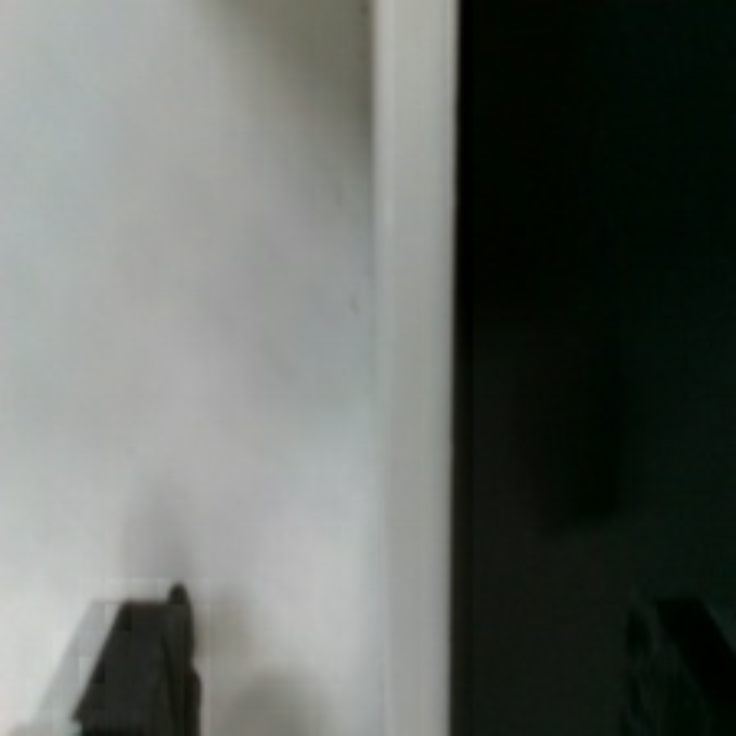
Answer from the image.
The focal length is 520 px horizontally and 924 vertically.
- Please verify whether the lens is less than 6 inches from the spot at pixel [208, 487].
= yes
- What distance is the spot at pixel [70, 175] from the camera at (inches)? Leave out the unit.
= 3.0
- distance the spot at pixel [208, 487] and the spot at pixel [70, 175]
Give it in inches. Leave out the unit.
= 1.3
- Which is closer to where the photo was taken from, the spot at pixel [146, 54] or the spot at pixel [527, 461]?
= spot at pixel [146, 54]
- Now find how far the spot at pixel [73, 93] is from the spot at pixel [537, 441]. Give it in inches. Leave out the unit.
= 3.1
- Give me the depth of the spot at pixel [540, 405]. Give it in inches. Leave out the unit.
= 3.6
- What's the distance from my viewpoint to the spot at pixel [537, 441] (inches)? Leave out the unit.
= 3.7
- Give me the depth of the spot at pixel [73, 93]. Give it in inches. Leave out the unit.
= 2.9
